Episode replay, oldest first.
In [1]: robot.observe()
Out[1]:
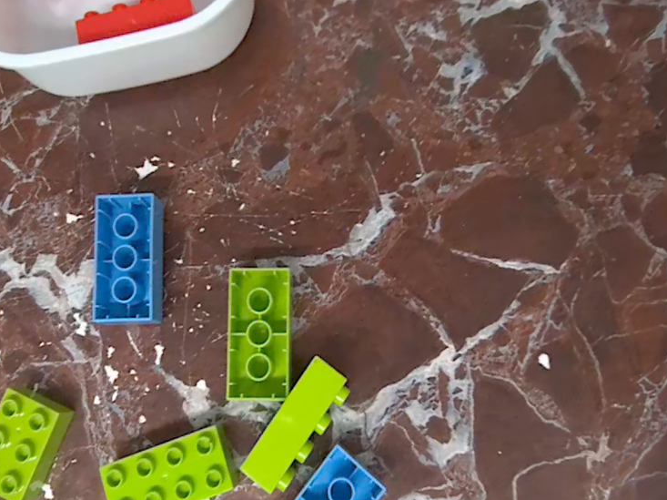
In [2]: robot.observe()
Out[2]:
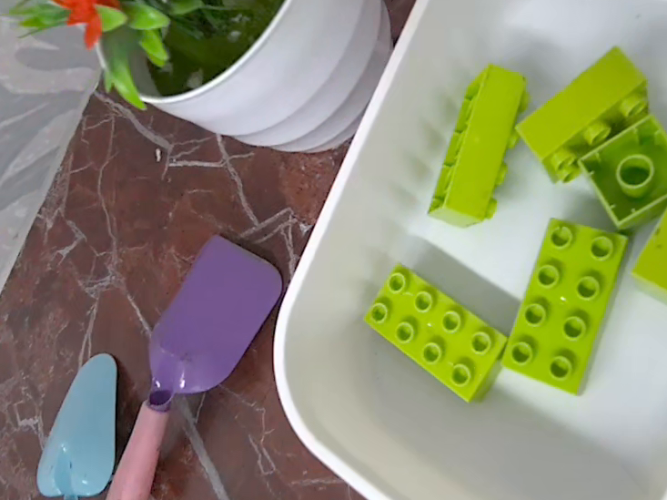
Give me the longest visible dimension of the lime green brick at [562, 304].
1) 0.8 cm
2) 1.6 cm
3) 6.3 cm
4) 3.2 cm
3) 6.3 cm
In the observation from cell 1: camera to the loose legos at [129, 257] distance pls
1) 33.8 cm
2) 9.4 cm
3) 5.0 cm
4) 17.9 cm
1) 33.8 cm
